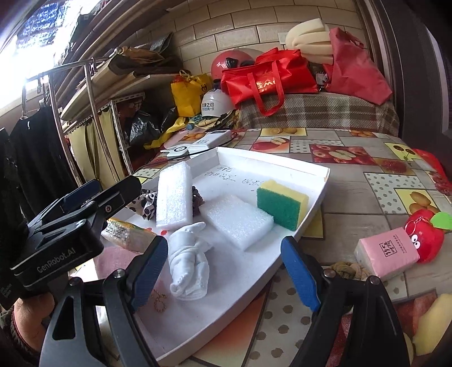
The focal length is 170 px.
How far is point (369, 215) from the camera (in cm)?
18.0
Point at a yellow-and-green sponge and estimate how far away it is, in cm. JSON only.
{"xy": [288, 205], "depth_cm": 18.4}
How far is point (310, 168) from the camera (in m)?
0.238
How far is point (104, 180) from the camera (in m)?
1.245
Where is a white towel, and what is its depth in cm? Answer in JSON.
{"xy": [187, 260], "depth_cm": 14.0}
